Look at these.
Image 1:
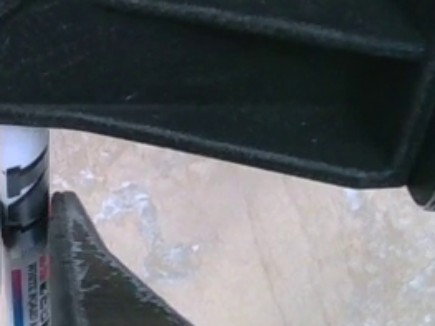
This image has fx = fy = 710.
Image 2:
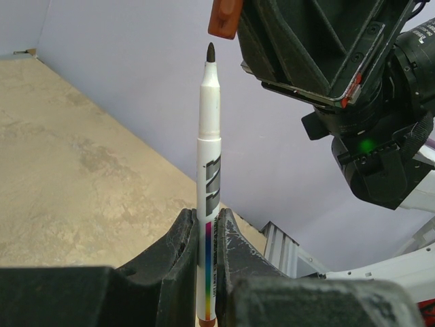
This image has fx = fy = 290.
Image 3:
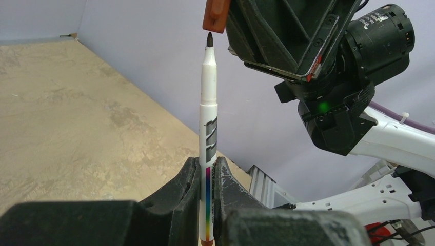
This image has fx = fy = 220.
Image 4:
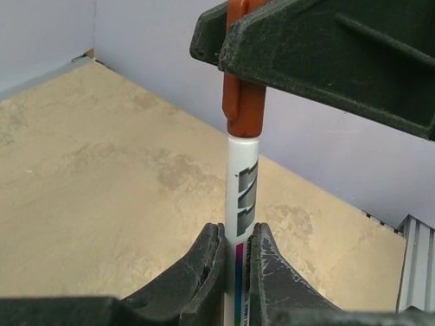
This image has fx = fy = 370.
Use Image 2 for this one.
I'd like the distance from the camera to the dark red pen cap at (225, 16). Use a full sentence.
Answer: The dark red pen cap at (225, 16) has a depth from the camera of 10.8 cm.
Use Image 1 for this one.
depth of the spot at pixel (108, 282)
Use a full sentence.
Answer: The camera is separated from the spot at pixel (108, 282) by 9.6 cm.
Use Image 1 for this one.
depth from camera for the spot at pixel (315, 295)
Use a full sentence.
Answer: From the lens, the spot at pixel (315, 295) is about 38.8 cm away.
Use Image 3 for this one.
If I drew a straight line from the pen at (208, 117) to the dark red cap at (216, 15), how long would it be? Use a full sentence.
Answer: Between the pen at (208, 117) and the dark red cap at (216, 15), the distance is 5.0 cm.
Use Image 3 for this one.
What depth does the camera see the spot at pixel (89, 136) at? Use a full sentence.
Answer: The spot at pixel (89, 136) has a depth from the camera of 46.8 cm.
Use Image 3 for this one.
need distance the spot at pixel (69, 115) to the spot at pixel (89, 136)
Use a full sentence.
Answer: The 3D distance between the spot at pixel (69, 115) and the spot at pixel (89, 136) comes to 6.7 cm.
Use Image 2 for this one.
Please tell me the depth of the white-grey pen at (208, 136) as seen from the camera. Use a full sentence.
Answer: The white-grey pen at (208, 136) sits 11.6 cm from the camera.
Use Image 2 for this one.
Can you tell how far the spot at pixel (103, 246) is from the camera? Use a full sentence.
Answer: The distance between the camera and the spot at pixel (103, 246) comes out to 45.2 cm.
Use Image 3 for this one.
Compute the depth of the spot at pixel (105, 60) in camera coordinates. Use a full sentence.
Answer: Judging by eye, the spot at pixel (105, 60) is 72.7 cm from the camera.
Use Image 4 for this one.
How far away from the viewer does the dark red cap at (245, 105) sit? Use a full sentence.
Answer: In camera coordinates, the dark red cap at (245, 105) has a depth of 10.5 cm.
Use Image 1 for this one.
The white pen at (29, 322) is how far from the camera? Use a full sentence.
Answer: The z-distance from the camera to the white pen at (29, 322) is 15.5 cm.
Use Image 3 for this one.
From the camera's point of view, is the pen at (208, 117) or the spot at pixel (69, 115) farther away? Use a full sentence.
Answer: Between the spot at pixel (69, 115) and the pen at (208, 117), the object deeper in the scene is the spot at pixel (69, 115).
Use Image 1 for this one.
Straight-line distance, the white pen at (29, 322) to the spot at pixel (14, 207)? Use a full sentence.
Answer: The estimated distance from the spot at pixel (14, 207) to the white pen at (29, 322) is 3.3 cm.
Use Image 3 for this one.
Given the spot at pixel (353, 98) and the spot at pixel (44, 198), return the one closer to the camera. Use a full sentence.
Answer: When the spot at pixel (353, 98) and the spot at pixel (44, 198) are compared by distance to the camera, the closer is the spot at pixel (353, 98).
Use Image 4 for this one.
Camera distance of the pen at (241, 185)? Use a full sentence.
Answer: The pen at (241, 185) lies at roughly 11.6 cm from the camera.
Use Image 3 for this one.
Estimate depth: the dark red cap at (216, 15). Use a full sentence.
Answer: Along the camera's viewing axis, the dark red cap at (216, 15) is 10.2 cm out.
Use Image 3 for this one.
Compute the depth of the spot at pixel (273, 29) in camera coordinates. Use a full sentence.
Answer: Looking through the camera, the spot at pixel (273, 29) is about 13.4 cm away.
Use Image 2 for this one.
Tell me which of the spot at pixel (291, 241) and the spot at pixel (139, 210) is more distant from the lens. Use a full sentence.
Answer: Of the spot at pixel (291, 241) and the spot at pixel (139, 210), the more distant from the viewpoint is the spot at pixel (291, 241).
